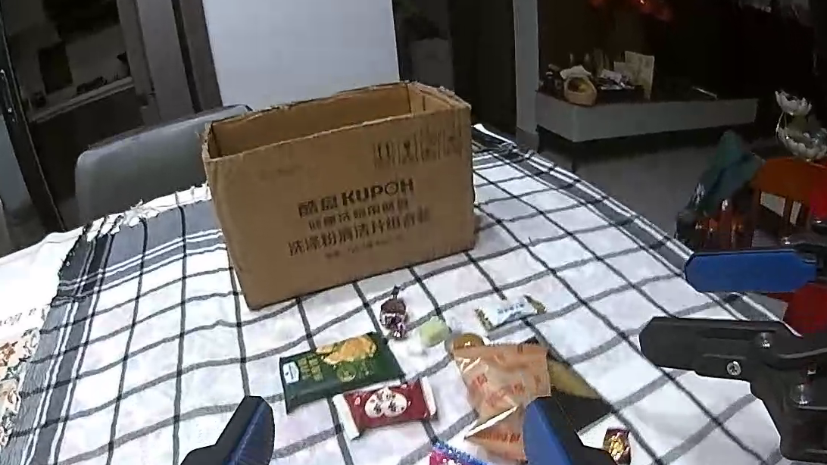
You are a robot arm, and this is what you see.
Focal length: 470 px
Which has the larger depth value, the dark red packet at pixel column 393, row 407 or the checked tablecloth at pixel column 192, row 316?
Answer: Probably the checked tablecloth.
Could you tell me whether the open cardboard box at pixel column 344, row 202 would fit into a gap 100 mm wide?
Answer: No
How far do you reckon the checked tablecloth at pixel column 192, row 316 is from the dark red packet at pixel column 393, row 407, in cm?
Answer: Roughly 24.2 cm.
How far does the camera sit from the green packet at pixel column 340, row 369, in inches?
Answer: Somewhere near 13.3 in.
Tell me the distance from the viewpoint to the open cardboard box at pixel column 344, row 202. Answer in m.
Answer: Approximately 0.391 m.
